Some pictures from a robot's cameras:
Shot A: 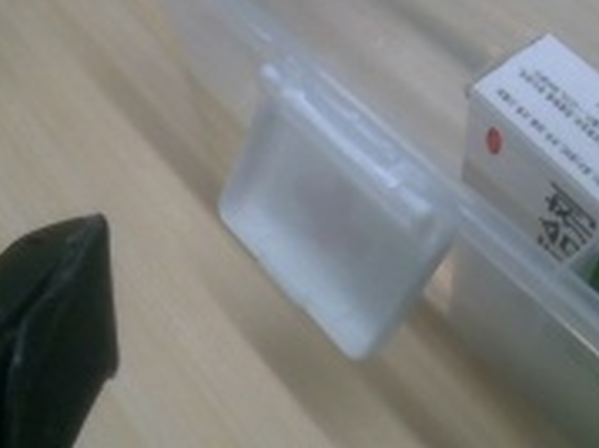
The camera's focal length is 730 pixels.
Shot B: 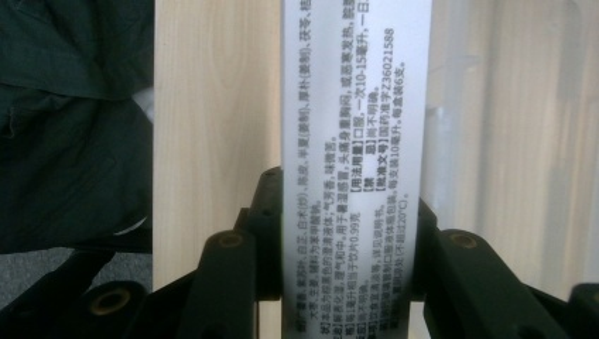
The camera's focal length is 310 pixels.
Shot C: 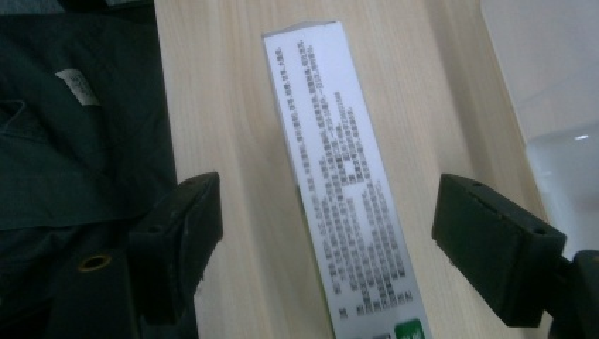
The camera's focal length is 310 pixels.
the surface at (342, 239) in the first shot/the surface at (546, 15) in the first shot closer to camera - The surface at (342, 239) in the first shot.
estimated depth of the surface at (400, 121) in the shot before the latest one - 6.6cm.
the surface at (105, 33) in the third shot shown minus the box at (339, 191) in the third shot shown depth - 20.5cm.
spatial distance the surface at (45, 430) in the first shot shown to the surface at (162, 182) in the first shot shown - 23.1cm.
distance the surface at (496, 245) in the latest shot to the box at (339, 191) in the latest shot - 4.2cm.
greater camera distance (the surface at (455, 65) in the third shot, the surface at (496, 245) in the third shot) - The surface at (455, 65) in the third shot.
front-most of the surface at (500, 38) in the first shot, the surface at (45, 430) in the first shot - The surface at (45, 430) in the first shot.
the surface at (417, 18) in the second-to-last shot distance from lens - 6.3cm.
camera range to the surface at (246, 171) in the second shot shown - 27.9cm.
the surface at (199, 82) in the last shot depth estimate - 20.0cm.
